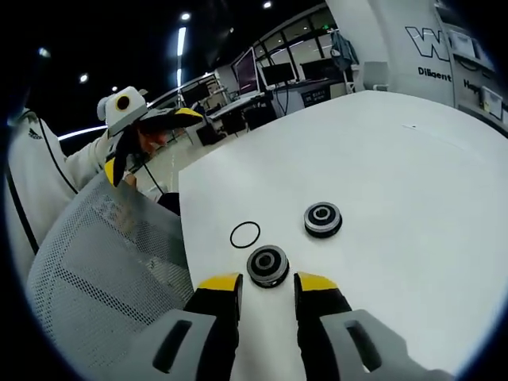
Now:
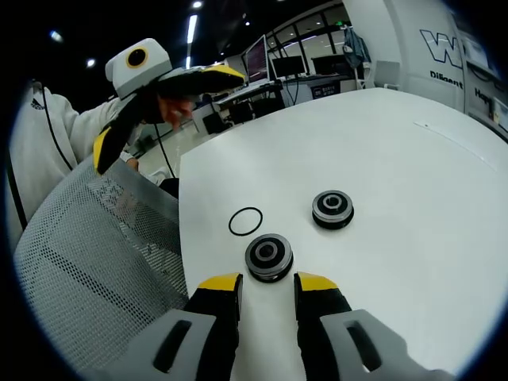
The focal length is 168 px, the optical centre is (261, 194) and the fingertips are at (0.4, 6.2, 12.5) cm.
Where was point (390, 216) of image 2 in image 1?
[378, 221]
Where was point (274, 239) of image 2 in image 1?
[271, 250]
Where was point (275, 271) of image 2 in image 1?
[273, 278]
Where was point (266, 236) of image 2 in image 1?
[264, 247]
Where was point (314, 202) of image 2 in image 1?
[305, 214]
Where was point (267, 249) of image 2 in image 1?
[266, 259]
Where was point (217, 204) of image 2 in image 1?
[217, 219]
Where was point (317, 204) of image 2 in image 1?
[307, 216]
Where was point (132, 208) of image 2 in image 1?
[134, 225]
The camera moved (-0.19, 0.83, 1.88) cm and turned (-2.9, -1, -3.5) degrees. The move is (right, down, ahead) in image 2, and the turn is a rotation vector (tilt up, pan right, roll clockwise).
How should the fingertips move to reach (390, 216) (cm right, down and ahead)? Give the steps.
Same point in image 1: (378, 221)
Lens distortion: too large to triangulate
Estimated depth: about 13.7 cm
Right of the camera: about 13.5 cm
Down from the camera: about 2.2 cm
Offset = (right, down, depth) - fingertips = (13.5, 2.2, 13.7) - (0.4, 6.2, 12.5) = (13.1, -4.0, 1.2) cm
Would closing now pinch that exact spot? no
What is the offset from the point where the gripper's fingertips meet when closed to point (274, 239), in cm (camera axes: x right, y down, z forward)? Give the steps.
Same point in image 1: (271, 250)
Lens distortion: small
Corrected for the turn = (271, 250) rotated by (2.9, 1, 3.5) degrees = (271, 241)
Disparity in x = 271 - 274 = -3 px, too small to triangulate
Estimated depth: about 14.5 cm
Right of the camera = (x - centre x) * depth / focal length = (274 - 261) * 14.5 / 168 = 1.1 cm
Down from the camera = (y - centre y) * depth / focal length = (239 - 194) * 14.5 / 168 = 3.9 cm
Offset = (right, down, depth) - fingertips = (1.1, 3.9, 14.5) - (0.4, 6.2, 12.5) = (0.7, -2.3, 2.0) cm
Would closing now pinch that exact spot? no
